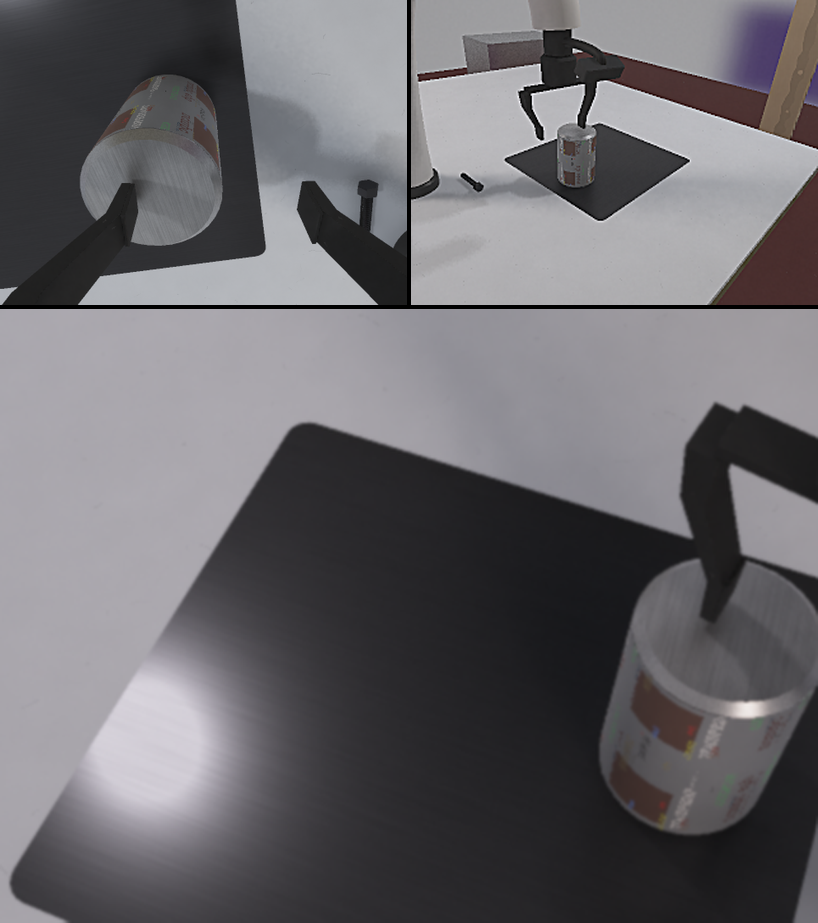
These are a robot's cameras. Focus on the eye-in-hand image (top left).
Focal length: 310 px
**Question:** Measure the straight-line distance from the bolt at pixel (366, 202) to the can at pixel (159, 161). Give it in centimetres. No need to be exact.
**Answer:** about 22 centimetres

**Question:** How far away from the viewer does the can at pixel (159, 161) sit in centimetres? No need to be exact.
**Answer:** about 15 centimetres

**Question:** How much is the distance from point (332, 180) to point (86, 6) in centimetres? No need to be exact.
**Answer:** about 25 centimetres

**Question:** Of point (149, 102) and the bolt at pixel (366, 202), which is a longer way from the camera?
**Answer:** the bolt at pixel (366, 202)

